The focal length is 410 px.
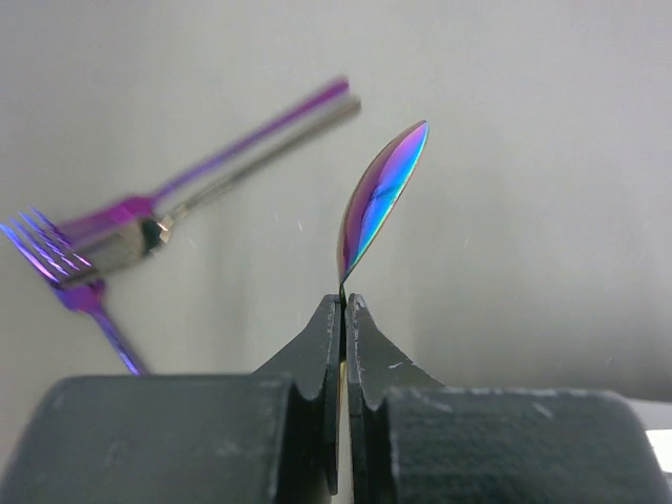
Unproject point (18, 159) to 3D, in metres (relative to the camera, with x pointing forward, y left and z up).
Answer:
(0.237, 0.189, 0.055)

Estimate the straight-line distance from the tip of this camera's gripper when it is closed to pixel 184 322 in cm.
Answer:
12.2

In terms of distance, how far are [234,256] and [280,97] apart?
0.379 ft

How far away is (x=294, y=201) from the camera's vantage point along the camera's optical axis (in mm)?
261

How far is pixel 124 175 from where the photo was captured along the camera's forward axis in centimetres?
24.5

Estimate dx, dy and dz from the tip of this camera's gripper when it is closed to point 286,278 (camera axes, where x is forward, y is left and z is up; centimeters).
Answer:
(9.8, 3.4, 0.3)

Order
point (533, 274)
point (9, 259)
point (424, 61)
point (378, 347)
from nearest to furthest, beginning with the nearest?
point (378, 347)
point (9, 259)
point (533, 274)
point (424, 61)

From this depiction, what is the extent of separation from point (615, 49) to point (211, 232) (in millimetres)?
367

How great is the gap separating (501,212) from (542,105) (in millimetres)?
103

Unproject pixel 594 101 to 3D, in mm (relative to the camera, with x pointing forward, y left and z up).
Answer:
(329, -205, 123)

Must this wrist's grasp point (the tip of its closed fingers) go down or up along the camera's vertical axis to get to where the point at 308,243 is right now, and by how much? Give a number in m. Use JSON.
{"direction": "up", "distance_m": 0.025}

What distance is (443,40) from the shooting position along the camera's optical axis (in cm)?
31.7

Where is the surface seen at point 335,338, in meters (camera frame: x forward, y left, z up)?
(0.101, 0.001, -0.021)

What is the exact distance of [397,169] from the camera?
118 mm

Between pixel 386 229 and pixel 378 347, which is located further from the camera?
pixel 386 229

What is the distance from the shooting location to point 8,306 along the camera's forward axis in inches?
8.53

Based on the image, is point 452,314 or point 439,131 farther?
point 439,131

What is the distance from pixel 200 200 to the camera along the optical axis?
250 mm

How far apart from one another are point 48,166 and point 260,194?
0.124m

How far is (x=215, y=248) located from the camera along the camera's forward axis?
0.244 meters

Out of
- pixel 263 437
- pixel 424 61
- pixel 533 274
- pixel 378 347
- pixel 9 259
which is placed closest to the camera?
pixel 263 437

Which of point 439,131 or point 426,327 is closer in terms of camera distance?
point 426,327

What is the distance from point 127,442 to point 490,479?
27mm

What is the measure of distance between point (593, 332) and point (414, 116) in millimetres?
193

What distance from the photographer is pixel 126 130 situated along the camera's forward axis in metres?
0.253

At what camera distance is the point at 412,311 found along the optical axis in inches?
10.06

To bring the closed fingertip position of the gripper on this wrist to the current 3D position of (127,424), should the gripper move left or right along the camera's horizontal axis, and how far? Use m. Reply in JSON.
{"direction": "left", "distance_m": 0.018}
